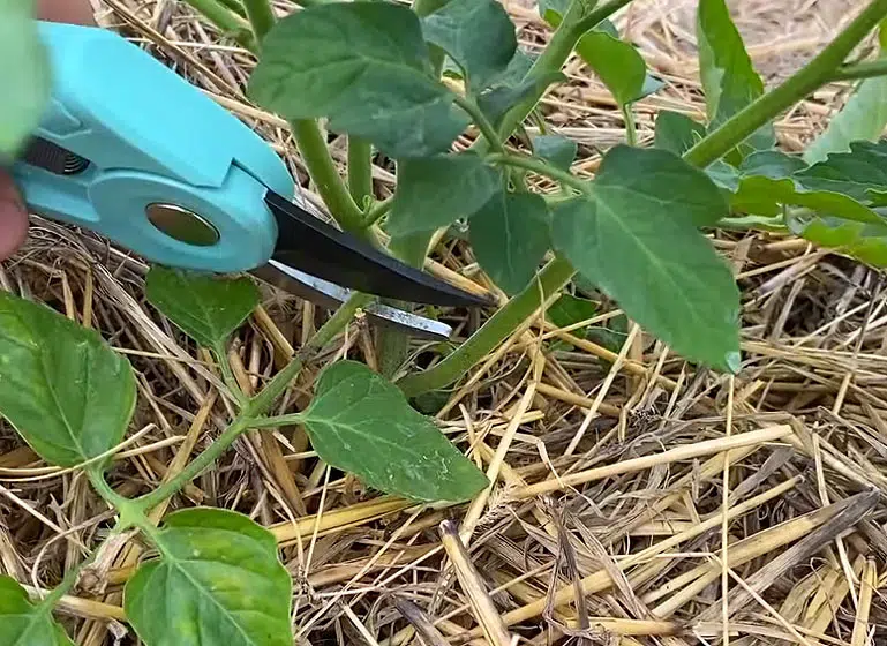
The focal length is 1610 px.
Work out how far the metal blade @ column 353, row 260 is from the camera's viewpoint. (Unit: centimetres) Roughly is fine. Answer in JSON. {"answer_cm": 36}
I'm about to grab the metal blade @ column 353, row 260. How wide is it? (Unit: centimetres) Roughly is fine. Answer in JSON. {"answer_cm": 1}
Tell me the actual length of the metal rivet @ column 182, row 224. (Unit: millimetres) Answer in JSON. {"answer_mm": 17}
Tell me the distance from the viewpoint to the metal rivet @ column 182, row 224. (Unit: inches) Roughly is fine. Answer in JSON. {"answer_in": 14}
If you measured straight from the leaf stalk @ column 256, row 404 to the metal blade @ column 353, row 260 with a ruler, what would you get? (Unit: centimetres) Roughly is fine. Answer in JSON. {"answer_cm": 4}
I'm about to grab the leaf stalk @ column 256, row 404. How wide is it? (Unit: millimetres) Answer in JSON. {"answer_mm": 4}
